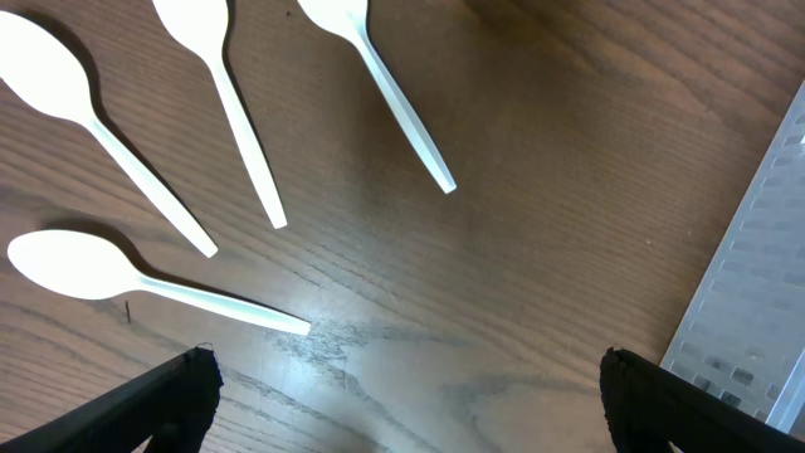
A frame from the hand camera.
Question: If you covered the left half of this photo with your hand, would most of the cutlery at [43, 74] still be visible?
Answer: No

Question: If a hand at the photo's centre reaches for the cutlery, does it go left or right?
Answer: Left

